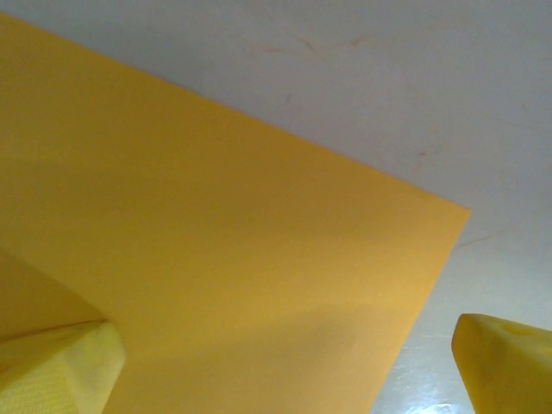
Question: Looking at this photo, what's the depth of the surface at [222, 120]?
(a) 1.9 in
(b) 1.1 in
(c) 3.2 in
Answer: c

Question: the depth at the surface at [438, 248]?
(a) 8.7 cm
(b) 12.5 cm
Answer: b

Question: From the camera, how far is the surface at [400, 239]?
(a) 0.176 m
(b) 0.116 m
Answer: b

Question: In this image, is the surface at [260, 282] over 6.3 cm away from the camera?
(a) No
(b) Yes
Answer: b

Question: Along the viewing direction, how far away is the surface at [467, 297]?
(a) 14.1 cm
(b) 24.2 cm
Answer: a

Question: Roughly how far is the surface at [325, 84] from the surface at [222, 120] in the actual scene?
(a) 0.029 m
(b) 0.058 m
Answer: a

